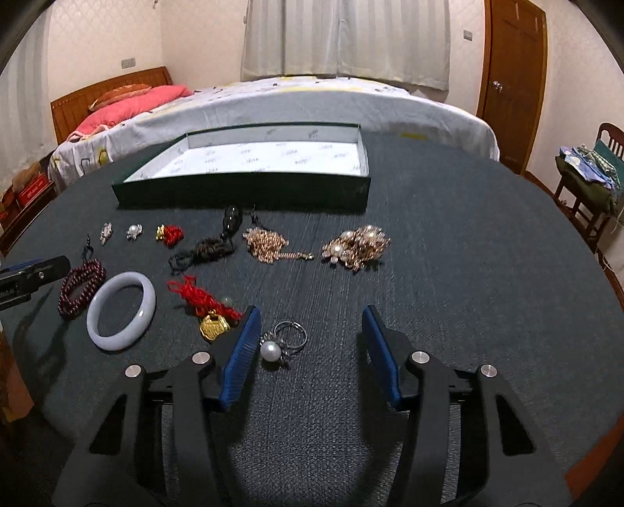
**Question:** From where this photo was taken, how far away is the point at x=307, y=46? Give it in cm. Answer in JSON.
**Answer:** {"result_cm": 133.0}

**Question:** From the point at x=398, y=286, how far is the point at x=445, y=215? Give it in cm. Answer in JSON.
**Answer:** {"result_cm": 11.8}

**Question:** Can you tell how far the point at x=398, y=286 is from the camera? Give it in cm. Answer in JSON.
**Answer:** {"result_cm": 15.6}

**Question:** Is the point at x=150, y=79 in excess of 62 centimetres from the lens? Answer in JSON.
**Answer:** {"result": true}

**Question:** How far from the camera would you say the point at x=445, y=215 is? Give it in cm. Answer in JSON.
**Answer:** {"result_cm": 21.9}

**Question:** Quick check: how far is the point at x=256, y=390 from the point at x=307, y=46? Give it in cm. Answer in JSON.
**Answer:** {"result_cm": 203.7}

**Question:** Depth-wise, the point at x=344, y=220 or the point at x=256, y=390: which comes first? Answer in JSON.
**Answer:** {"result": "point at x=256, y=390"}

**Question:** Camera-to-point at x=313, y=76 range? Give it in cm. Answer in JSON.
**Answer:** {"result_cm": 150.2}

